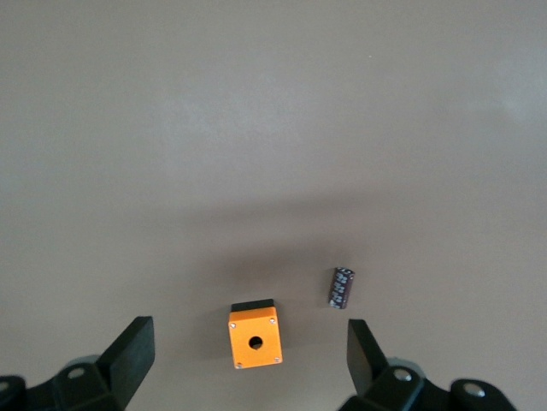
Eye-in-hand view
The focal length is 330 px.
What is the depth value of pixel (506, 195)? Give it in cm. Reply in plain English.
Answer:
Roughly 55.5cm from the viewpoint.
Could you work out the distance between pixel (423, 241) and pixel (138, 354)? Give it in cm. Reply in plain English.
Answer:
Just about 52.2cm.
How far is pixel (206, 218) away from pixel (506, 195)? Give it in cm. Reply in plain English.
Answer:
Looks like 50.3cm.
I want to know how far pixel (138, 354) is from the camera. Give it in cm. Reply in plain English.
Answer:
Close to 13.4cm.
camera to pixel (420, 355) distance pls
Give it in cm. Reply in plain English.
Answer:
The camera is 58.8cm from pixel (420, 355).
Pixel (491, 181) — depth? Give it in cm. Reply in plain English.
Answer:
Close to 55.0cm.
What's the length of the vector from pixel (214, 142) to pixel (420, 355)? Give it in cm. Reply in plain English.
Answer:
It comes to 51.4cm.
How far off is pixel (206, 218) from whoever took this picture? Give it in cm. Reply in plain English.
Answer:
52.5cm, roughly.
